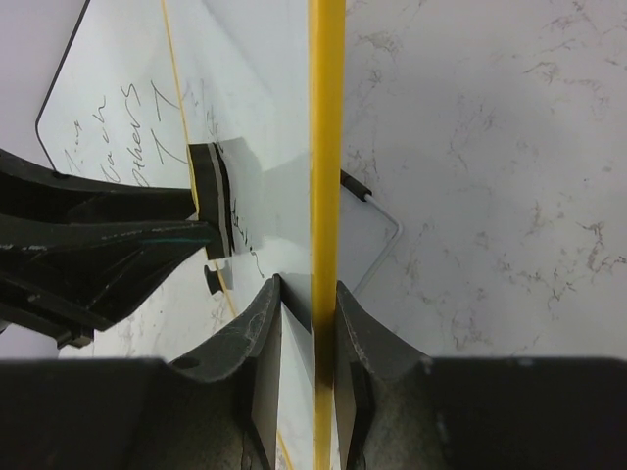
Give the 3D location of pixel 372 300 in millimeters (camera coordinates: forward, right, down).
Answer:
(266, 42, 45)

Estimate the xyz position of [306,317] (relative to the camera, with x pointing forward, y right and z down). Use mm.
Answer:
(123, -2, 26)

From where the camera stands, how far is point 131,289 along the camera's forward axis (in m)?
0.228

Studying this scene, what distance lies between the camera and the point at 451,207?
9.58 inches

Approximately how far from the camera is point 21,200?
209mm

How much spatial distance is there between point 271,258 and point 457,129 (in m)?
0.172

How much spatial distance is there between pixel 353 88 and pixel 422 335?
0.240 metres

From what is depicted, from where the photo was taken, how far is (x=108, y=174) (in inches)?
22.22

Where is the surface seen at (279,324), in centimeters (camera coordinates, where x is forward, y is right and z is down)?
(13.4, -1.1, 3.1)

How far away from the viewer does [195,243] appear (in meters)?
0.233

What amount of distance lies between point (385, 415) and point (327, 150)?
0.194ft

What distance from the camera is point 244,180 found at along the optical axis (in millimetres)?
193

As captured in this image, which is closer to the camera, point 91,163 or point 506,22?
point 506,22

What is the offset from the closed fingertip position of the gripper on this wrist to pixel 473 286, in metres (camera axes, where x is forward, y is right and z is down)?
(0.067, 0.094, 0.008)

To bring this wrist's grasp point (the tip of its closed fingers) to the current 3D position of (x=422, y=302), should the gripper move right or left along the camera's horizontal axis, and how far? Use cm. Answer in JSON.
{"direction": "right", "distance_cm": 7.1}

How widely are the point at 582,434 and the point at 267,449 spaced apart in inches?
3.63

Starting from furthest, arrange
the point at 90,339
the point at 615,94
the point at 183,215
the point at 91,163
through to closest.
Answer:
1. the point at 91,163
2. the point at 183,215
3. the point at 90,339
4. the point at 615,94

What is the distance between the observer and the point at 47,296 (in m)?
0.193

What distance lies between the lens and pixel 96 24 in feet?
1.576

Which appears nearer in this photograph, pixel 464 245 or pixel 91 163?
pixel 464 245

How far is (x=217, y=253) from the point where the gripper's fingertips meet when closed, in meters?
0.113

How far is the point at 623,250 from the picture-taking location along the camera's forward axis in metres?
0.171

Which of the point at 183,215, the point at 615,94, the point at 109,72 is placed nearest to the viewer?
the point at 615,94

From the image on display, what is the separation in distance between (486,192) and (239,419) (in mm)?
209

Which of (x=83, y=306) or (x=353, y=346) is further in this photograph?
(x=83, y=306)

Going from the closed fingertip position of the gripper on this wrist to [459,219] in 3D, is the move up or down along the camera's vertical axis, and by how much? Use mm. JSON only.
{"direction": "up", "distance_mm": 31}

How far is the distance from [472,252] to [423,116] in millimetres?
117
